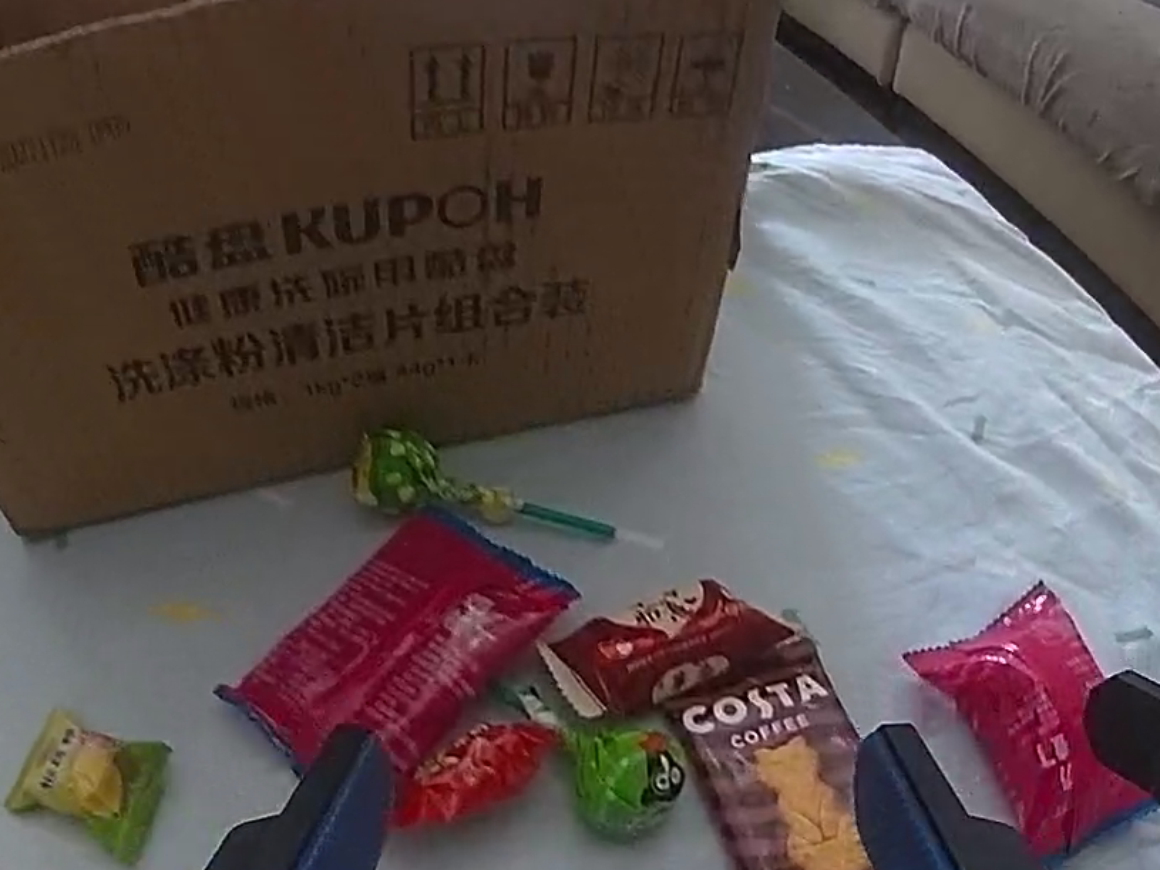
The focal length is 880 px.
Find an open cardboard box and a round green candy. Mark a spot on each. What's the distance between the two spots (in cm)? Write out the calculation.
Open cardboard box: pixel (346, 228), depth ≈ 19.5 cm
Round green candy: pixel (624, 781), depth ≈ 17.9 cm
Offset across the image ≈ 14.1 cm
Depth offset = 19.5 − 17.9 = 1.6 cm
Total distance = √(offset across the image² + depth offset²) = √(14.1² + 1.6²) = 14.2 cm
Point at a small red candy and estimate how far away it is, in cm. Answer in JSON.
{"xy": [477, 768], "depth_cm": 18.0}
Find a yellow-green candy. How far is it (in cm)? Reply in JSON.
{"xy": [84, 776], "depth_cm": 17.1}
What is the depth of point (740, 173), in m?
0.226
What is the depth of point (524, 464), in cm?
26.7
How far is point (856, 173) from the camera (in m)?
0.399
